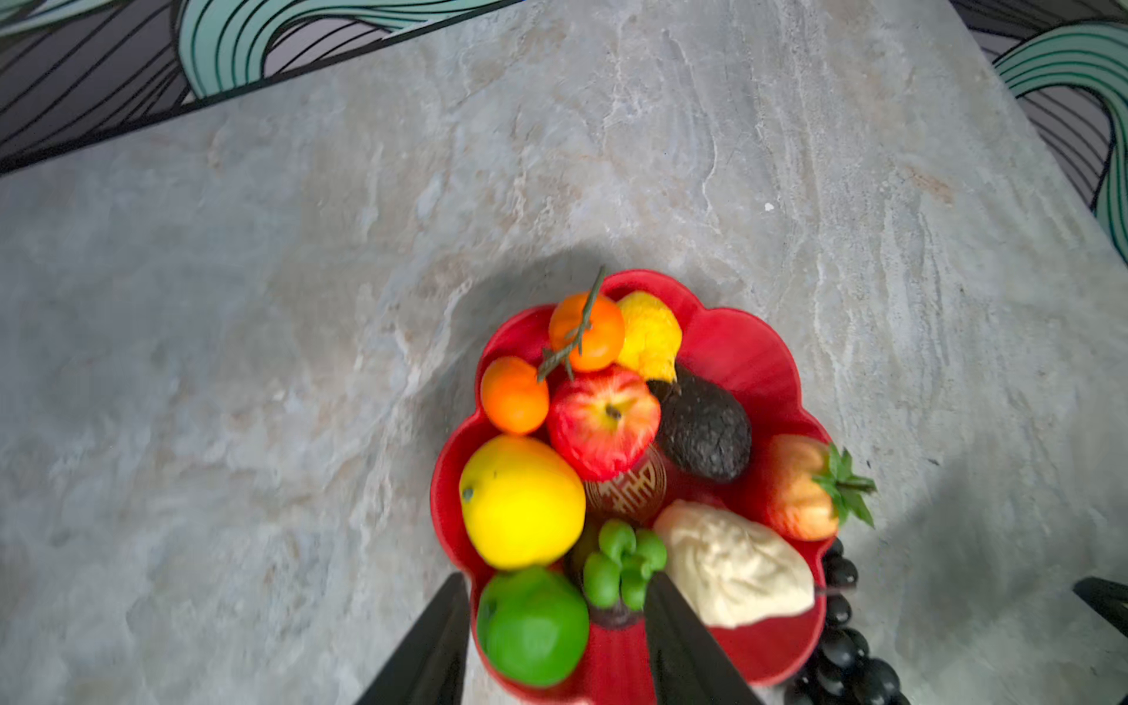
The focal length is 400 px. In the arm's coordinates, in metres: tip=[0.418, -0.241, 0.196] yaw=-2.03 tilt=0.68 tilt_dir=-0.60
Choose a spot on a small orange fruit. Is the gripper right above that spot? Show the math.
Small orange fruit: pixel (514, 398)
Where the gripper would land: (528, 518)
Error right in the picture ≈ -0.008 m
Error up in the picture ≈ 0.059 m
Picture right, in the arm's axes = (cos(yaw), sin(yaw)) = (cos(-2.03), sin(-2.03)) = (-0.443, -0.896)
Picture up, in the arm's axes = (-sin(yaw), cos(yaw)) = (0.896, -0.443)
Move = error right · picture right + error up · picture up = -0.008 · (-0.443, -0.896) + 0.059 · (0.896, -0.443) = (0.056, -0.019) m
Target = tip + move = (0.418, -0.241) + (0.056, -0.019) = (0.474, -0.260) m
Length of the move = √(0.056² + (-0.019)²) = 0.059 m
Lined up (within 0.02 m)? 0.059 ≥ 0.02, so no
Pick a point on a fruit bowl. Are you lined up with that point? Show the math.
Fruit bowl: pixel (734, 351)
Where the gripper would land: (528, 518)
Error right in the picture ≈ 0.144 m
Error up in the picture ≈ 0.094 m
Picture right, in the arm's axes = (cos(yaw), sin(yaw)) = (cos(-2.03), sin(-2.03)) = (-0.443, -0.896)
Picture up, in the arm's axes = (-sin(yaw), cos(yaw)) = (0.896, -0.443)
Move = error right · picture right + error up · picture up = 0.144 · (-0.443, -0.896) + 0.094 · (0.896, -0.443) = (0.020, -0.171) m
Target = tip + move = (0.418, -0.241) + (0.020, -0.171) = (0.438, -0.412) m
Length of the move = √(0.020² + (-0.171)²) = 0.172 m
Lined up (within 0.02 m)? 0.172 ≥ 0.02, so no
